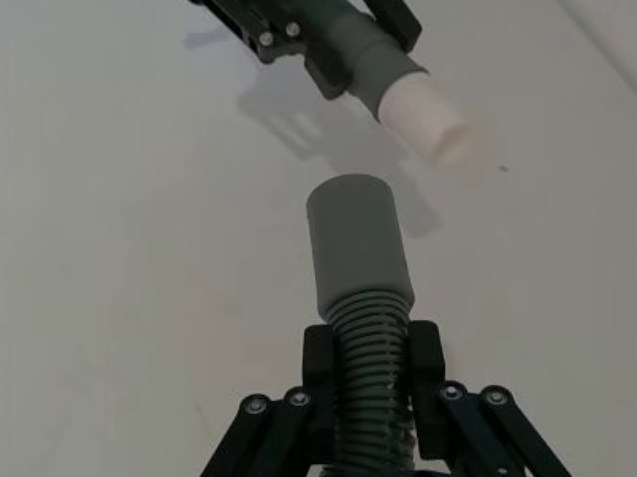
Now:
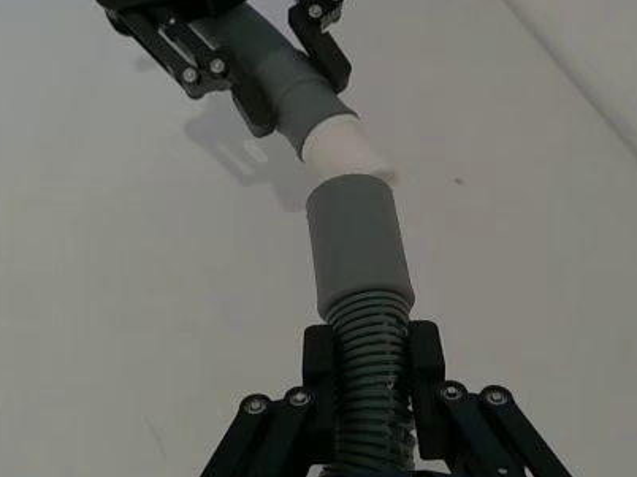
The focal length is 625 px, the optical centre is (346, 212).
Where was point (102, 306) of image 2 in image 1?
[149, 284]
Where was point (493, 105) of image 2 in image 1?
[538, 95]
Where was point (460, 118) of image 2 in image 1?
[505, 107]
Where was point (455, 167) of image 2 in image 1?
[500, 156]
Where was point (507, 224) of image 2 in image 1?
[554, 214]
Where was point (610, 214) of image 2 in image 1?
out of view
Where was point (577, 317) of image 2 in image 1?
[626, 311]
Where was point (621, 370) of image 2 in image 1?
out of view
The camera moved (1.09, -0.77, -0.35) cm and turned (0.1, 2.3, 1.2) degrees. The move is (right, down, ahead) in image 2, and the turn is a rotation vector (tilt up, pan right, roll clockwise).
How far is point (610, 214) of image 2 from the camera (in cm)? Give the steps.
In image 1: out of view, so can't triangulate
Estimated depth ≈ 40.5 cm
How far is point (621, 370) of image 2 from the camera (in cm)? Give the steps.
In image 1: out of view, so can't triangulate
Estimated depth ≈ 32.9 cm
